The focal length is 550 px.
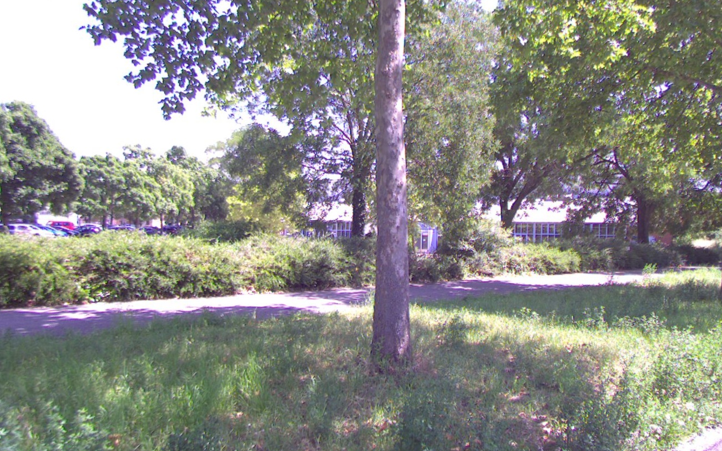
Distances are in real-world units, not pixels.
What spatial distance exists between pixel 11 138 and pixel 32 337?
34.9 metres

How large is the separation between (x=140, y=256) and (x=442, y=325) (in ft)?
21.3

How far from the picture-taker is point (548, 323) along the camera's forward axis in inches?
332

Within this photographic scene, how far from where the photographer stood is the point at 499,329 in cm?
757

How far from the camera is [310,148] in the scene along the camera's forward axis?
17.0 m

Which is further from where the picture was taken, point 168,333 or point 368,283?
point 368,283

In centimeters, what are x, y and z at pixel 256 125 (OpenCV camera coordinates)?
(-440, -402, 2319)

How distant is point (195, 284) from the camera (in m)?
11.8

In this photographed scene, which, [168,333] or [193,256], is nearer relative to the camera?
[168,333]

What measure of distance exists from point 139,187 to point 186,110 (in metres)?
50.6

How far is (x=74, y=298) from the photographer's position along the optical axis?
1055 centimetres

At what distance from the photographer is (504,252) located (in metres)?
22.8

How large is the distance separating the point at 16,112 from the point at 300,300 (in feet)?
111

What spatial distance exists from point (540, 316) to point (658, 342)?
73.8 inches

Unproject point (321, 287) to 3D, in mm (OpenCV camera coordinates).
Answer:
(-1032, 1552, 14230)

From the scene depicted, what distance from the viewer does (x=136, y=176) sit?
2164 inches

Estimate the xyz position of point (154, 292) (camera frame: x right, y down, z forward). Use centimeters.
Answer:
(-432, 136, 1147)

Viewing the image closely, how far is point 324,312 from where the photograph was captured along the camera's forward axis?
9.13 meters

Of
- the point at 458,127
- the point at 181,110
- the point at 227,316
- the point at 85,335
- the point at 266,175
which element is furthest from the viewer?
the point at 266,175

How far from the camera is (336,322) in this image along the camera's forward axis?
8313 millimetres

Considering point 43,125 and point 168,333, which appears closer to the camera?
point 168,333

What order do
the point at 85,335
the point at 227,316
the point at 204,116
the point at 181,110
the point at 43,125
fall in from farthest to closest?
1. the point at 43,125
2. the point at 204,116
3. the point at 227,316
4. the point at 181,110
5. the point at 85,335

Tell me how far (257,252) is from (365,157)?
25.4 feet
